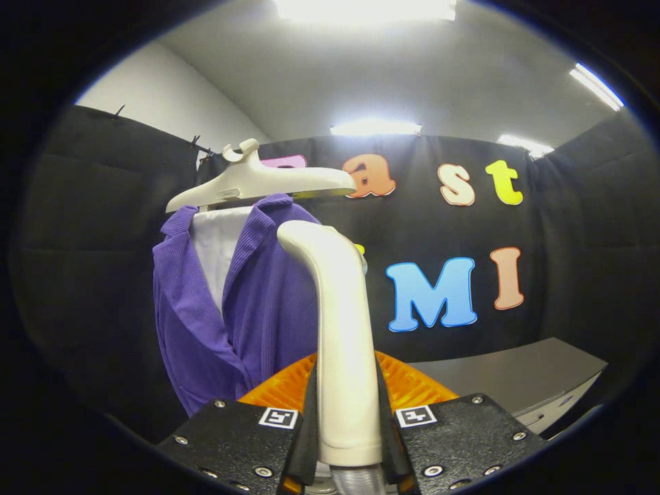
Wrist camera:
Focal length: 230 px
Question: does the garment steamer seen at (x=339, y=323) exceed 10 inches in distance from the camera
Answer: nope

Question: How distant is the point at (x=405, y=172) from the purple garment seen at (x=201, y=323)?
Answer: Best guess: 38.9 inches.

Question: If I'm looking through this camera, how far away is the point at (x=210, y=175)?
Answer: Somewhere near 43.7 inches.

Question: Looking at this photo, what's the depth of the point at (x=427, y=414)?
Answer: 2.1 inches, roughly.

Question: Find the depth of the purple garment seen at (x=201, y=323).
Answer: I'd say 11.0 inches.

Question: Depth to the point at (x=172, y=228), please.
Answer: It's roughly 12.7 inches from the lens.

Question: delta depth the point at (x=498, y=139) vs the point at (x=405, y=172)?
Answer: Roughly 63.6 inches farther from the camera.

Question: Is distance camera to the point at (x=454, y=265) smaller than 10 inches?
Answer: nope

